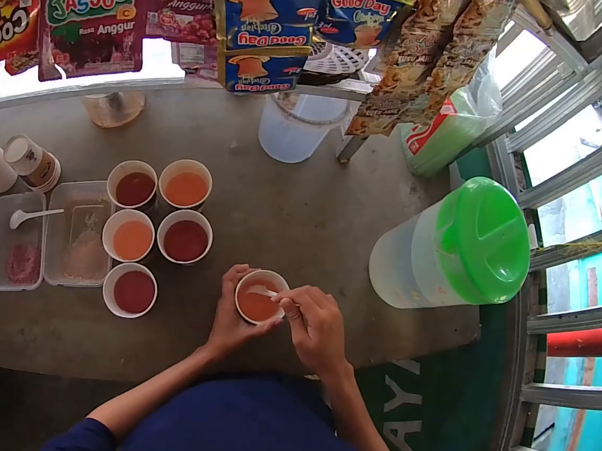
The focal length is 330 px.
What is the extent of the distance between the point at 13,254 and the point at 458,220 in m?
0.674

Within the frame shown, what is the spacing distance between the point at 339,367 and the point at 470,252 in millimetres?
203

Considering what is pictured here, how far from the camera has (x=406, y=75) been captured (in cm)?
32.6

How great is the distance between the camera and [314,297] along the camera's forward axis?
0.380m

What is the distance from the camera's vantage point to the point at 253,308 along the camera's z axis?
457 millimetres

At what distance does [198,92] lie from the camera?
57.0 centimetres

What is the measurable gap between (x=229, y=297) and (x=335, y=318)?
14.7 cm

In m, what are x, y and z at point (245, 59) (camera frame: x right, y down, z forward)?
(-0.043, -0.158, 0.278)

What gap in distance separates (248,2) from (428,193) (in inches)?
22.21

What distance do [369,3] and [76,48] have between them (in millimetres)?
235

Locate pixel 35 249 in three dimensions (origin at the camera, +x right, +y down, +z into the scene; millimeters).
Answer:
(-437, 36, 410)

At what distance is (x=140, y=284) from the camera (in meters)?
0.457

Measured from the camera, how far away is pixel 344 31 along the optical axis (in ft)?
0.833

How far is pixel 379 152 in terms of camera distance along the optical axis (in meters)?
0.665

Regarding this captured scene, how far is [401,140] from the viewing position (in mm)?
682

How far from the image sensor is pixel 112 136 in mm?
522

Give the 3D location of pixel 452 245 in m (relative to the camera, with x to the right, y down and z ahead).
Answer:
(0.180, 0.020, 0.353)
